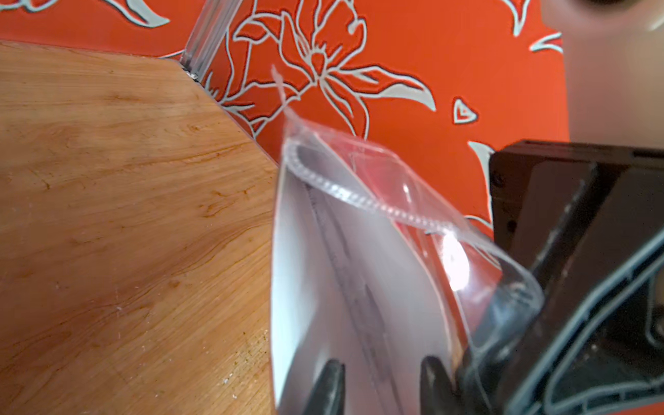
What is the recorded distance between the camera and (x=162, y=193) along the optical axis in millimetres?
414

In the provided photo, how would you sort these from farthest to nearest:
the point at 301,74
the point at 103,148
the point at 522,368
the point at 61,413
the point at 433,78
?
the point at 301,74 → the point at 433,78 → the point at 103,148 → the point at 61,413 → the point at 522,368

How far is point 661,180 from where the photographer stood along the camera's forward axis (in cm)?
8.6

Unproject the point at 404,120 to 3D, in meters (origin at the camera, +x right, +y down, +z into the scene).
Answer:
(0.122, -0.136, 0.553)

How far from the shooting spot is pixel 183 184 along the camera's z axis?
0.441 meters

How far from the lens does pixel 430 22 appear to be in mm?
493

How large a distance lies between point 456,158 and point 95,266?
0.463 meters

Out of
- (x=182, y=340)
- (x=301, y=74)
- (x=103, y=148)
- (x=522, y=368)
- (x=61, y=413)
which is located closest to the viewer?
(x=522, y=368)

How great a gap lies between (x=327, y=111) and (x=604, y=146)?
52.5 cm

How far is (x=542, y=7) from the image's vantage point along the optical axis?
9.0 cm

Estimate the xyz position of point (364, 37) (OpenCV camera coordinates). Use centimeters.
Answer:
(5.6, -26.2, 54.5)

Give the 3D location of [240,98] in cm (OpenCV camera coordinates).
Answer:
(-17.0, -19.9, 68.1)

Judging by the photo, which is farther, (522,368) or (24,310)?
(24,310)

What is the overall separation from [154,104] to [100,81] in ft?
0.203

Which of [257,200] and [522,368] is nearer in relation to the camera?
[522,368]

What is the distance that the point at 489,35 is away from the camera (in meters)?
0.462

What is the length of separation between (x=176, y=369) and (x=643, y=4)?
1.134 feet

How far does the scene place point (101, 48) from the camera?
0.546 metres

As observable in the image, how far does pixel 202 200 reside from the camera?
1.447ft

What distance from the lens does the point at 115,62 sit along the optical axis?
1.724 ft

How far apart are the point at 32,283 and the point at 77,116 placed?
0.206 metres

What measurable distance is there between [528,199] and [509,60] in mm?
447

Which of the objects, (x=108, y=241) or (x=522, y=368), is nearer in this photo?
(x=522, y=368)
